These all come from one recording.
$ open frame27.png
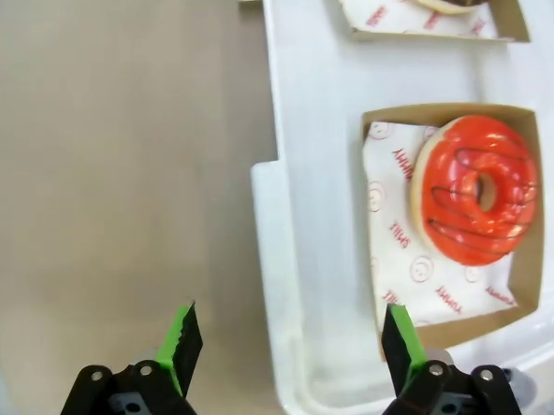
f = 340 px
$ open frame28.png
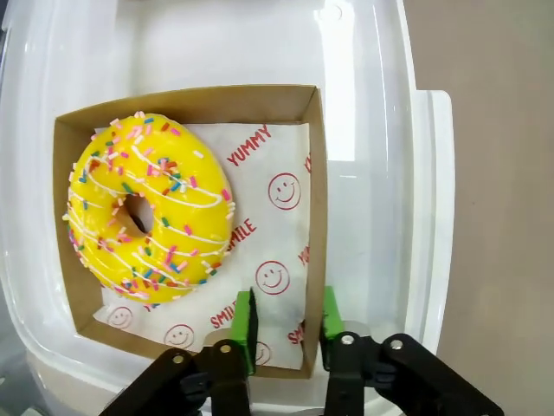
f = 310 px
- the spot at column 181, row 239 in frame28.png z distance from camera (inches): 5
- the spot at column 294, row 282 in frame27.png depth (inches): 7
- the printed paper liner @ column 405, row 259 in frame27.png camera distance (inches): 8
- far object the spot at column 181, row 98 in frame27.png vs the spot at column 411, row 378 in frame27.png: spot at column 181, row 98 in frame27.png
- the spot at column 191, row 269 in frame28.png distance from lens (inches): 5
